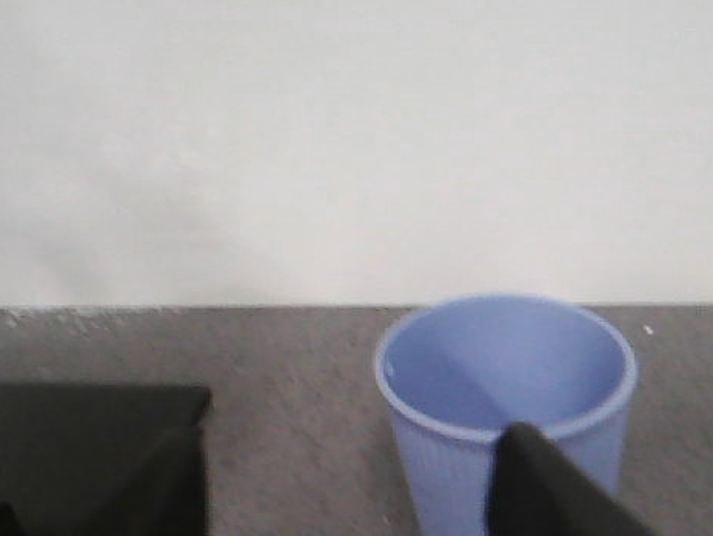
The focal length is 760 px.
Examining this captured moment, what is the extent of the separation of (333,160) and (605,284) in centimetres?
18.2

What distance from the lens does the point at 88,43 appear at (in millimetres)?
453

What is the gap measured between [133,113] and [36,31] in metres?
0.072

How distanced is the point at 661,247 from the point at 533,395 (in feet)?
0.673

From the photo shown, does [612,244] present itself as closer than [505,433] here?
No

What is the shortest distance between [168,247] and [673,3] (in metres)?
0.333

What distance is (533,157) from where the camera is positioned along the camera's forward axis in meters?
0.436

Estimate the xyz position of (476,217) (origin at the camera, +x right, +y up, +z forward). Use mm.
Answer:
(73, 30, 460)

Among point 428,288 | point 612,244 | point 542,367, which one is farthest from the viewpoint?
point 428,288

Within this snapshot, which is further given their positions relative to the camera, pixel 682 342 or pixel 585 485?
pixel 682 342

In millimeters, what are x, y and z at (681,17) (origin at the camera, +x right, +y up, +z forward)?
(163, 125, 387)

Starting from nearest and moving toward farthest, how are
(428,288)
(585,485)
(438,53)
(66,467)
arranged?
(585,485) → (66,467) → (438,53) → (428,288)

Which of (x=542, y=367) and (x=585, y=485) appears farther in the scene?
(x=542, y=367)

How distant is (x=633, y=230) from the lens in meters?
0.446

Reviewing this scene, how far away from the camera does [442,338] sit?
0.280 meters

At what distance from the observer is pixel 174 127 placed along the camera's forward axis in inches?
18.42

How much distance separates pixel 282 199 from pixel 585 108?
0.187 meters

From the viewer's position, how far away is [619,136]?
0.421 meters

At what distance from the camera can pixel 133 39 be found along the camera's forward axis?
0.446 metres

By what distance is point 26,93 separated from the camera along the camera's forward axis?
47.5cm

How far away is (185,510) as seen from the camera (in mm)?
97

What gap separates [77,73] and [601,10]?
303 millimetres

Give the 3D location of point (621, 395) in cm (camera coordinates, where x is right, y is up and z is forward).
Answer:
(7.7, -3.7, 22.3)
